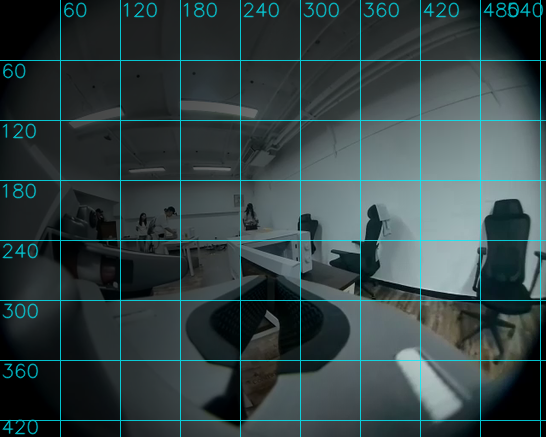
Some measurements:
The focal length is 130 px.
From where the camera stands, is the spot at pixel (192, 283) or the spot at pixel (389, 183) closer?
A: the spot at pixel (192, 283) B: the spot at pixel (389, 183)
B
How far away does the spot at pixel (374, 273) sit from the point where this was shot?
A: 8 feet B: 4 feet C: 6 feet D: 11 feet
B
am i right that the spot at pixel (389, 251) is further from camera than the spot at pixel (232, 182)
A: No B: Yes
A
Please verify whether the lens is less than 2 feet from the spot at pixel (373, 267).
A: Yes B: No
B
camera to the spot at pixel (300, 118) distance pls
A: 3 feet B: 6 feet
B
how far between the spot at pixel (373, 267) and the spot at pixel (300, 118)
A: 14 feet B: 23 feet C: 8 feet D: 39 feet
C
